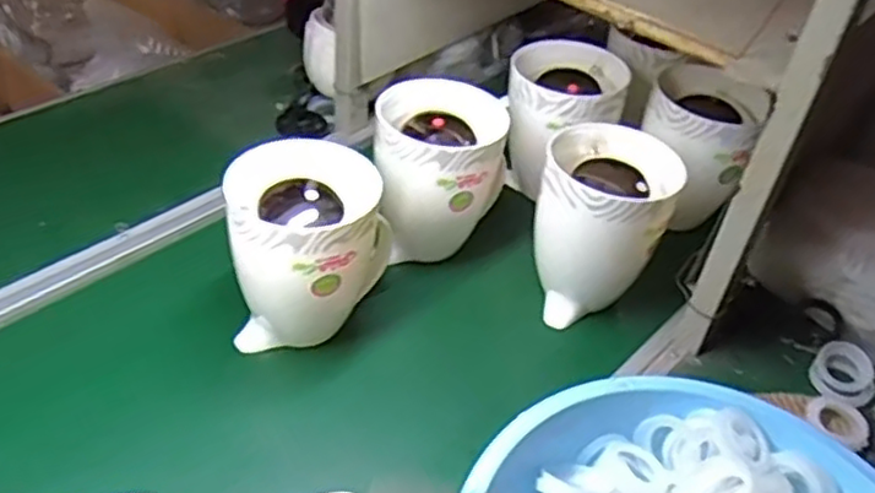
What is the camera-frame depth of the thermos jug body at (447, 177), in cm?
93.0
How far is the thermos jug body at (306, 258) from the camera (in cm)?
82.0
